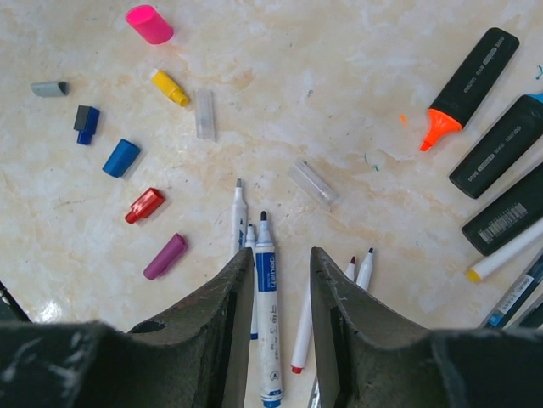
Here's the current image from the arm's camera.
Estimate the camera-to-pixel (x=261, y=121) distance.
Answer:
I'd say 29.5 cm.
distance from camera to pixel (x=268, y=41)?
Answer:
30.2 cm from the camera.
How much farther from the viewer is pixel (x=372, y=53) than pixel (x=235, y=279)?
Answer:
It's 17.1 cm deeper.
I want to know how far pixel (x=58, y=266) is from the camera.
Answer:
Pixel (x=58, y=266) sits about 32.7 cm away.
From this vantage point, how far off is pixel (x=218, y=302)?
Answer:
The camera is 9.1 cm from pixel (x=218, y=302).
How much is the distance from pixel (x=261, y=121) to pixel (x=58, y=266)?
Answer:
Estimated: 21.7 cm.
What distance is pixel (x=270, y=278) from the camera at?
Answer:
Estimated at 26.6 cm.
